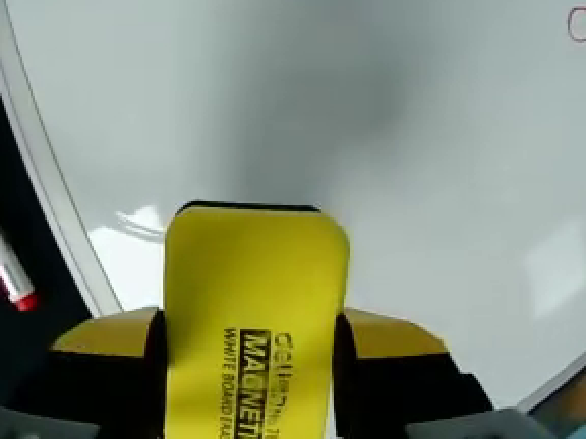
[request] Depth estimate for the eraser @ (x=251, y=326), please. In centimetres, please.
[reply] 10 centimetres
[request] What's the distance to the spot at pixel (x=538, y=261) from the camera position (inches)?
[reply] 10 inches
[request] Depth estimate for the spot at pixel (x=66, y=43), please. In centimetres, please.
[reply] 18 centimetres
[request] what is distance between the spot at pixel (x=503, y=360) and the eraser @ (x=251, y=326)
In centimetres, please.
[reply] 24 centimetres
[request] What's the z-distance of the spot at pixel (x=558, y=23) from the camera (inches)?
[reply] 9 inches
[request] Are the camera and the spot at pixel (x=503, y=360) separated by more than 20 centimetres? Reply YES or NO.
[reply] YES
